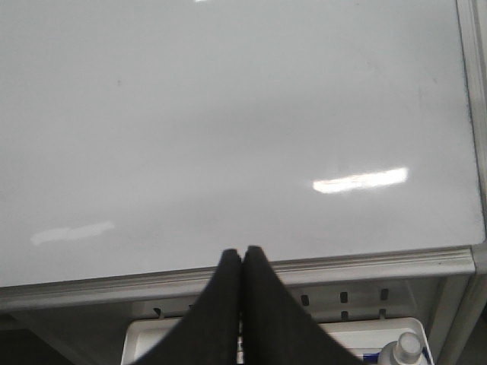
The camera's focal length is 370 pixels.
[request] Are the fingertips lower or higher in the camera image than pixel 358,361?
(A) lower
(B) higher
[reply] B
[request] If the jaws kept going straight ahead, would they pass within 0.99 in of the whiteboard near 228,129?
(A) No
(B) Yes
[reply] B
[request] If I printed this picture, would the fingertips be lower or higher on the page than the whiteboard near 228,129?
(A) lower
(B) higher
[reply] A
